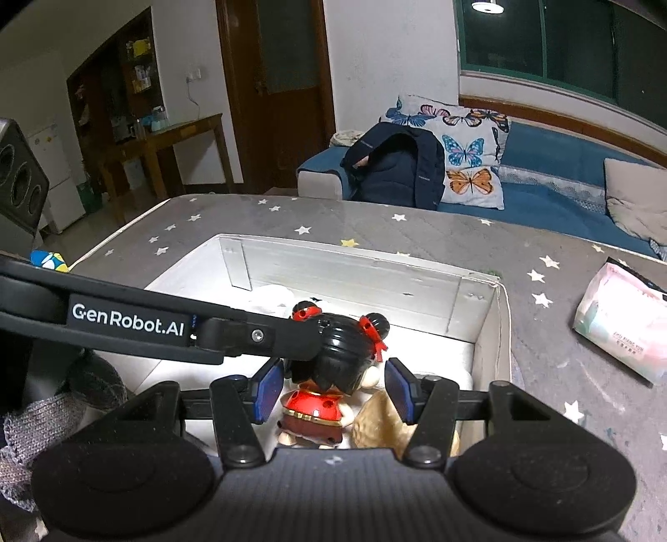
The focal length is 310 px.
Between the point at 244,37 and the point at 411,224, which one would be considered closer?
the point at 411,224

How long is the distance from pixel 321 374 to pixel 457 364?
0.129 metres

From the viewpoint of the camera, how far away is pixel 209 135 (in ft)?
7.301

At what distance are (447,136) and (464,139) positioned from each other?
0.087 metres

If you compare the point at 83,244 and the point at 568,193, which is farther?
the point at 83,244

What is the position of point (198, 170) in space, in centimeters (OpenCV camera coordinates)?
(-124.1, -109.0, 251.3)

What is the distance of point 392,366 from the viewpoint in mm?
121

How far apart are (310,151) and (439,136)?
1198mm

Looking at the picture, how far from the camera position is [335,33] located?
1.438 meters

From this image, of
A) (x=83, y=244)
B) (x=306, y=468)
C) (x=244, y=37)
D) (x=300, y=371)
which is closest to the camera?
(x=306, y=468)

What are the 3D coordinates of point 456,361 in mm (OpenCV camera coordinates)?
(103, 61, 241)

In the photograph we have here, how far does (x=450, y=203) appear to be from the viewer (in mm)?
1262

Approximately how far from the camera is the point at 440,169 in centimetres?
112.0

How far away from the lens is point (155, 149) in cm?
166.8

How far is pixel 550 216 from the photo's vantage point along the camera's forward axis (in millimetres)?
1138

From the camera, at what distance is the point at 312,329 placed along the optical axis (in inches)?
5.95

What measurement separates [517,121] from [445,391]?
5.918 ft

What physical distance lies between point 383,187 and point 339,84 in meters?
1.027

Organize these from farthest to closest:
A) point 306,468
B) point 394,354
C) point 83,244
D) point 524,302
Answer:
point 83,244 → point 524,302 → point 394,354 → point 306,468

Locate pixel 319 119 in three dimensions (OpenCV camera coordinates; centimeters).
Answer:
(-10.0, -124.2, 203.4)

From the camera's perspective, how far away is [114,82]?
239.6cm

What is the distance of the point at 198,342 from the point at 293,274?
8.33 inches
